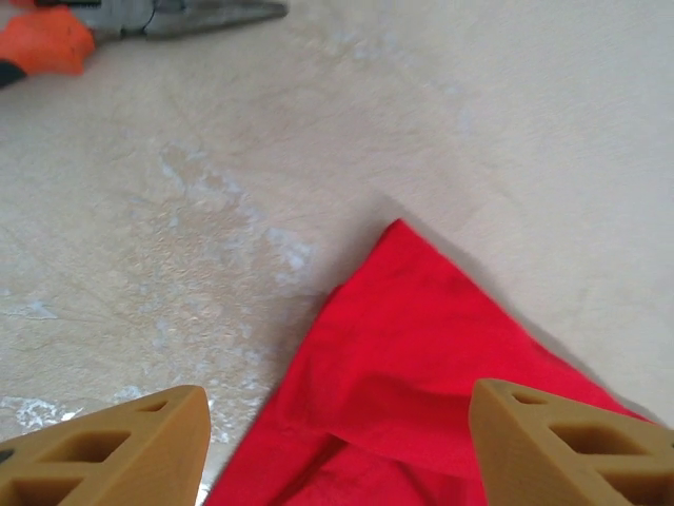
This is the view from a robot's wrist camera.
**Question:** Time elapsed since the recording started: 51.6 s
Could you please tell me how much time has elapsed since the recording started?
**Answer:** 51.6 s have elapsed since the recording started.

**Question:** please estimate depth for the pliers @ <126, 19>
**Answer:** 5.5 inches

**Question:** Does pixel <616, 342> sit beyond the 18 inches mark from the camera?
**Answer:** No

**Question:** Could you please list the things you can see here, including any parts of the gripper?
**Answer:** Pliers, red cloth, two gripper fingers, pale surface

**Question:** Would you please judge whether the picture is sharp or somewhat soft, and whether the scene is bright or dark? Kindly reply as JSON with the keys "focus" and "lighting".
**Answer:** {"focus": "somewhat soft", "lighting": "bright"}

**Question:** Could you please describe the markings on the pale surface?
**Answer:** The pale surface has uneven whitish, worn-looking patches and faint scratch-like lines.

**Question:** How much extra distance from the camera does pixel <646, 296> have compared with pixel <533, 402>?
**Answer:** 5.9 inches

